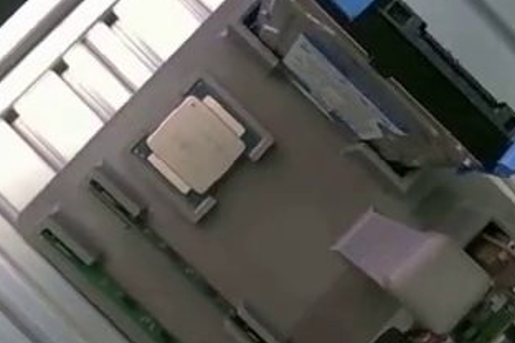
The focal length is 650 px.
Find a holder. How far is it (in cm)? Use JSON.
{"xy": [264, 244], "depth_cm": 37.0}
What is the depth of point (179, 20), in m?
0.374
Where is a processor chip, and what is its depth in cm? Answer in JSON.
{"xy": [195, 140], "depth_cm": 35.4}
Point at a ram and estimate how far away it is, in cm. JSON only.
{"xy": [129, 300], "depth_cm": 35.7}
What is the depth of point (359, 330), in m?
0.373
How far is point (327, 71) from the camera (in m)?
0.278
